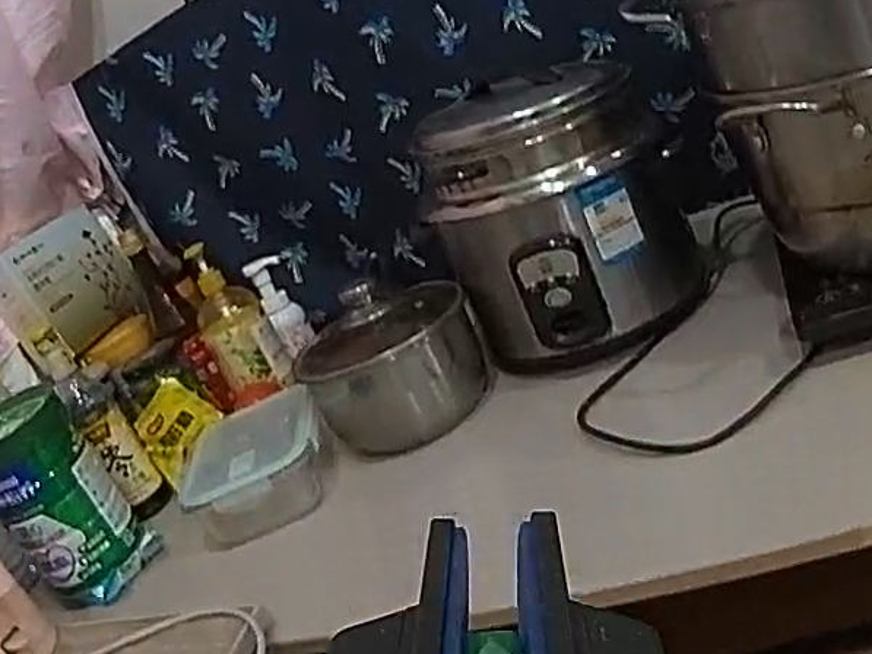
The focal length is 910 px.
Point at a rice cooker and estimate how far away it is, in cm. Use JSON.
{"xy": [549, 205], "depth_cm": 81.1}
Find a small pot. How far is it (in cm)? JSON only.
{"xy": [396, 375], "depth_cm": 85.4}
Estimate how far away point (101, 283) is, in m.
1.153
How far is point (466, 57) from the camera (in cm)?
104.7
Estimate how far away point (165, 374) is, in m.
1.008
